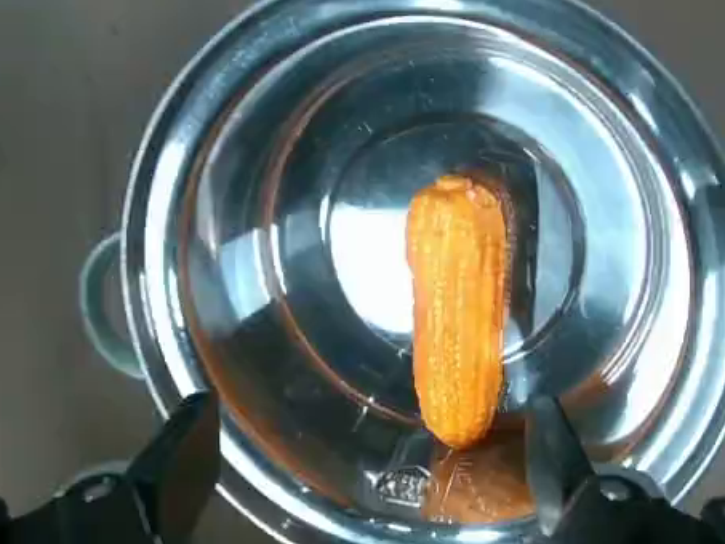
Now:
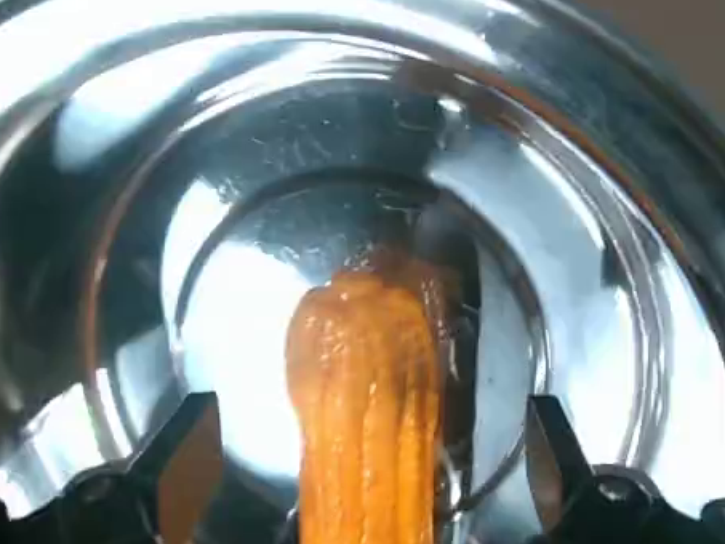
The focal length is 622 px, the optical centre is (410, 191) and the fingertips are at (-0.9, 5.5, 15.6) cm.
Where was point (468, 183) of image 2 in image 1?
[529, 121]
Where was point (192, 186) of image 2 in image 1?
[340, 125]
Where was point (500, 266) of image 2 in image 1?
[551, 176]
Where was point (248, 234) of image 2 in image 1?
[377, 156]
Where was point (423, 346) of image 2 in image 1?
[498, 223]
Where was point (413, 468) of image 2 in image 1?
[490, 301]
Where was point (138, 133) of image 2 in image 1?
[303, 91]
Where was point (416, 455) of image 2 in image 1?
[492, 293]
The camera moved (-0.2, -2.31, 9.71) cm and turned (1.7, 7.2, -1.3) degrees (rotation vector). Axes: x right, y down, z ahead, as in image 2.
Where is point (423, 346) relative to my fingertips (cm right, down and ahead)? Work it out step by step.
In image 1: (498, 223)
Lens distortion: small
Corrected for the turn = (498, 223) rotated by (-1.7, -7.2, 1.3) degrees = (418, 242)
Shift in y = 242 - 346 = -104 px
Pixels from centre = 242 - 191 = 51 px
Depth = (focal length * move down - pixels from centre * move ahead) / shift = (622 * (-2.31) - 51 * 9.71) / (-104) = (-1436.82 - 495.21) / (-104) = -1932.03 / (-104) = 18.6 cm
Right of the camera = (x - centre x) * depth / focal length = (423 - 410) * 18.6 / 622 = 0.4 cm
Down from the camera = (y - centre y) * depth / focal length = (346 - 191) * 18.6 / 622 = 4.6 cm
Offset = (right, down, depth) - fingertips = (0.4, 4.6, 18.6) - (-0.9, 5.5, 15.6) = (1.3, -0.9, 3.0) cm
Between the fingers? no
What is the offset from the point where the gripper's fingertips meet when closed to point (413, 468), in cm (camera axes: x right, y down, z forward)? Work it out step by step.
In image 1: (490, 301)
Lens distortion: small
Corrected for the turn = (490, 301) rotated by (-1.7, -7.2, 1.3) degrees = (409, 320)
Shift in y = 320 - 468 = -148 px
Pixels from centre = 320 - 191 = 129 px
Depth = (focal length * move down - pixels from centre * move ahead) / shift = (622 * (-2.31) - 129 * 9.71) / (-148) = (-1436.82 - 1252.59) / (-148) = -2689.41 / (-148) = 18.2 cm
Right of the camera = (x - centre x) * depth / focal length = (413 - 410) * 18.2 / 622 = 0.1 cm
Down from the camera = (y - centre y) * depth / focal length = (468 - 191) * 18.2 / 622 = 8.1 cm
Offset = (right, down, depth) - fingertips = (0.1, 8.1, 18.2) - (-0.9, 5.5, 15.6) = (1.0, 2.6, 2.6) cm
Between the fingers? no
